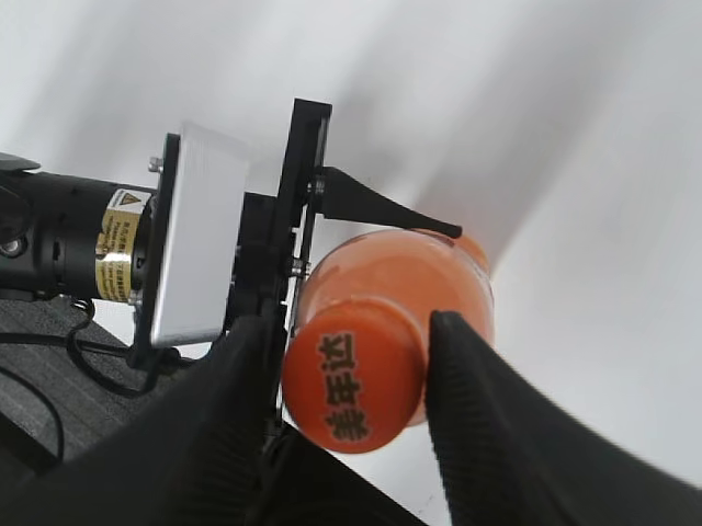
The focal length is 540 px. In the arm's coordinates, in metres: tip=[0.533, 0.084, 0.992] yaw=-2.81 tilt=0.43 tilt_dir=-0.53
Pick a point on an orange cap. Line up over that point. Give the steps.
Orange cap: pixel (354, 367)
Going straight down, the gripper lands at: (348, 355)
Gap right in the picture ≈ 0.005 m
Gap up in the picture ≈ 0.002 m
Picture right, in the arm's axes = (cos(yaw), sin(yaw)) = (cos(-2.81), sin(-2.81)) = (-0.946, -0.326)
Picture up, in the arm's axes = (-sin(yaw), cos(yaw)) = (0.326, -0.946)
Move = gap right × picture right + gap up × picture up = 0.005 × (-0.946, -0.326) + 0.002 × (0.326, -0.946) = (-0.004, -0.004) m
New position = tip + move = (0.533, 0.084) + (-0.004, -0.004) = (0.529, 0.080) m
Distance to move = √((-0.004)² + (-0.004)²) = 0.006 m
Already lined up (within 0.02 m)? 0.006 < 0.02, so yes
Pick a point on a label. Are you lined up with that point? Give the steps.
Label: pixel (127, 203)
Going straight down, the gripper lands at: (348, 355)
Gap right in the picture ≈ -0.128 m
Gap up in the picture ≈ 0.031 m
Picture right, in the arm's axes = (cos(yaw), sin(yaw)) = (cos(-2.81), sin(-2.81)) = (-0.946, -0.326)
Picture up, in the arm's axes = (-sin(yaw), cos(yaw)) = (0.326, -0.946)
Move = gap right × picture right + gap up × picture up = -0.128 × (-0.946, -0.326) + 0.031 × (0.326, -0.946) = (0.131, 0.012) m
New position = tip + move = (0.533, 0.084) + (0.131, 0.012) = (0.664, 0.096) m
Distance to move = √(0.131² + 0.012²) = 0.132 m
Lined up (within 0.02 m)? 0.132 ≥ 0.02, so no
